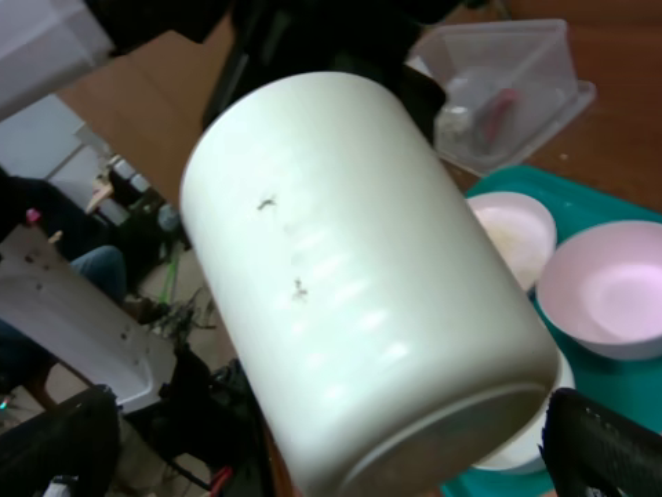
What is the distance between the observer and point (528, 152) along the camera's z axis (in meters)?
0.584

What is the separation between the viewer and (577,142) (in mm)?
549

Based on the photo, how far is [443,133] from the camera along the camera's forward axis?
645 mm

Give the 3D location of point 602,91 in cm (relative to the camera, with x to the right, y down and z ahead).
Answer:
(35.8, -20.7, 58.4)

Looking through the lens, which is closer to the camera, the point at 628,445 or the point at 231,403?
the point at 628,445

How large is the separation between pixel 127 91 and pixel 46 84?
0.761 meters

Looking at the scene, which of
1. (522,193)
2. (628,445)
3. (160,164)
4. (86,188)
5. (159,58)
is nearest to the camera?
(628,445)

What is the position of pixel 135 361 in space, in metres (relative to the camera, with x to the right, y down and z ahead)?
(-0.182, 0.105, 0.415)

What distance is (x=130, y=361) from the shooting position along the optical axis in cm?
41.0

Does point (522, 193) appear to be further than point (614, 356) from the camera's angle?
Yes

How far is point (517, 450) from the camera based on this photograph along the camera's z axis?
0.317 meters

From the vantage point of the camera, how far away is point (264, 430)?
0.517 m

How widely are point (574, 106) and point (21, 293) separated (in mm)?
649

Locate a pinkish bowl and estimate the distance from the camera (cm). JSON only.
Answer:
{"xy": [625, 291], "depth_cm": 38.3}

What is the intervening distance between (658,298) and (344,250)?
0.391 metres

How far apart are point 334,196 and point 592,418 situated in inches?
2.40

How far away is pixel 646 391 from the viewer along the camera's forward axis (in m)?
0.329

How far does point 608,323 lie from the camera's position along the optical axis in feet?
1.231
